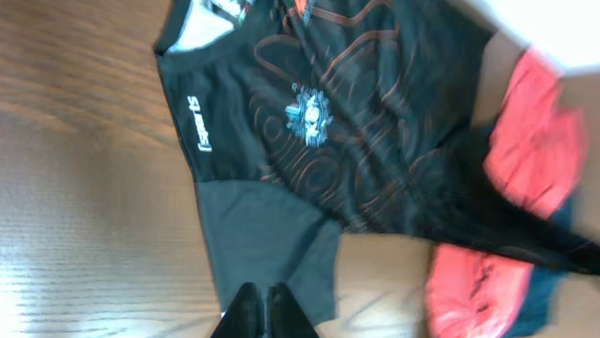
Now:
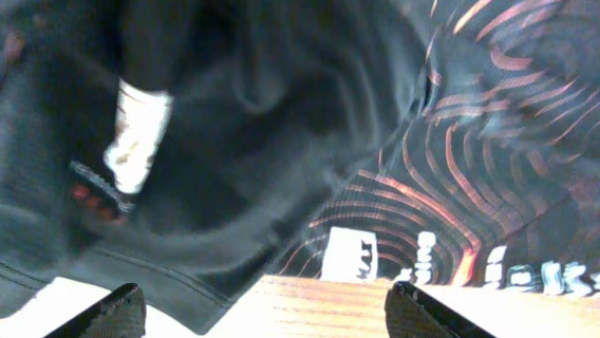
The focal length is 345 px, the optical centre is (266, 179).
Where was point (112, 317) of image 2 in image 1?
on the gripper
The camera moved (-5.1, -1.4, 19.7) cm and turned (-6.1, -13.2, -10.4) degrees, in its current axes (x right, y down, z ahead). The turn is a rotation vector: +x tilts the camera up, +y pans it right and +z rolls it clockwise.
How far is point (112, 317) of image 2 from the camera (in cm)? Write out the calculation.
Match in image 1: it moves with the camera, so can't triangulate
Depth ≈ 7.8 cm
